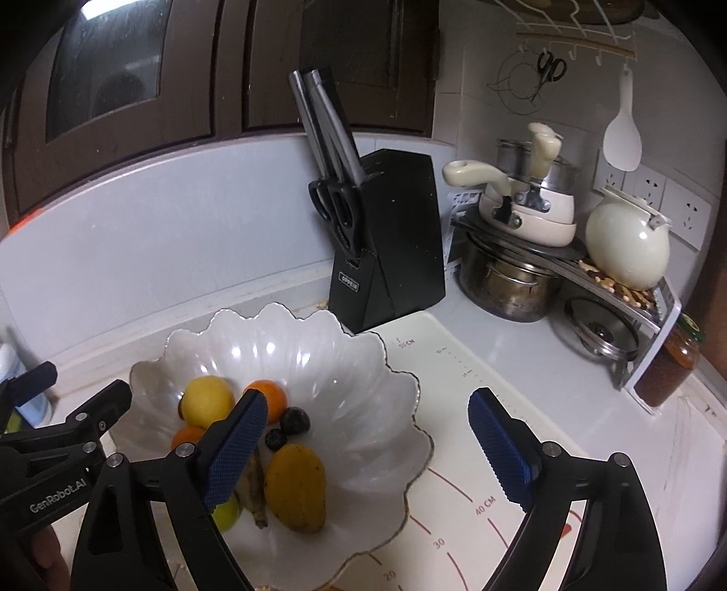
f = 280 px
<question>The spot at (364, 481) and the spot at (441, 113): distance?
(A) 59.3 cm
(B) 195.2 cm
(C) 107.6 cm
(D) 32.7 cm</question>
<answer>A</answer>
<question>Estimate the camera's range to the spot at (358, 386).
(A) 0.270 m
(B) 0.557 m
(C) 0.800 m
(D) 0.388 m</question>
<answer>A</answer>
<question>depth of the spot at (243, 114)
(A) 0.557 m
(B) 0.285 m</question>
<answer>B</answer>
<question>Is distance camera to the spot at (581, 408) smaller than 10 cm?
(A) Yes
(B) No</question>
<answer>B</answer>
